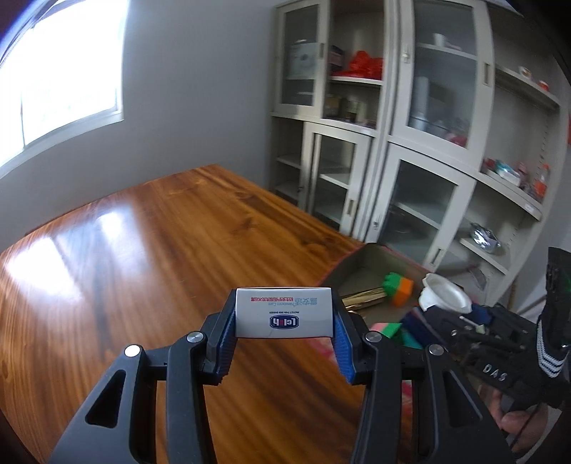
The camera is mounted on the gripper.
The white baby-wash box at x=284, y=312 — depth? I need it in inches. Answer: Somewhere near 4.0 inches.
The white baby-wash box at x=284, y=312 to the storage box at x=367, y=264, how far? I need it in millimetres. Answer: Looks like 286 millimetres.
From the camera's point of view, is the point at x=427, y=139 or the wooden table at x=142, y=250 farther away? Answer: The point at x=427, y=139 is farther.
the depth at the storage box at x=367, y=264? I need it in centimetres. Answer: The camera is 34.9 centimetres from the storage box at x=367, y=264.
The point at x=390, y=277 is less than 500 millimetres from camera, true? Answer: Yes.
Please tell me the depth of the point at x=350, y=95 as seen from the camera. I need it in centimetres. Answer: I'd estimate 116.5 centimetres.
